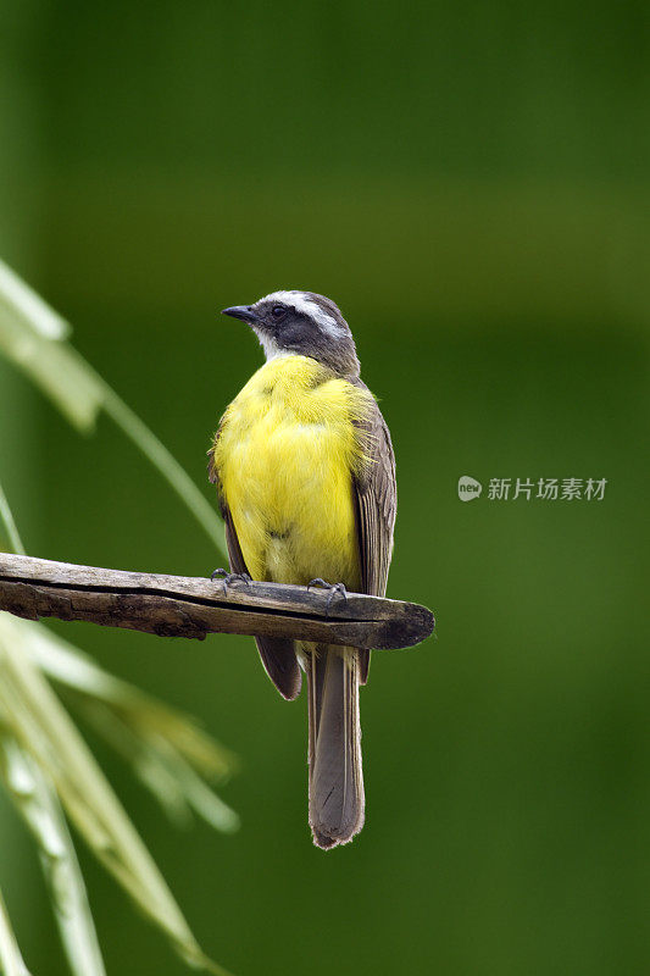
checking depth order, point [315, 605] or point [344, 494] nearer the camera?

point [315, 605]

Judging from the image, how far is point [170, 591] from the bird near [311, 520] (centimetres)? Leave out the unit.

8.1

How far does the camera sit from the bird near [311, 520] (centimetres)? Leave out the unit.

52.5

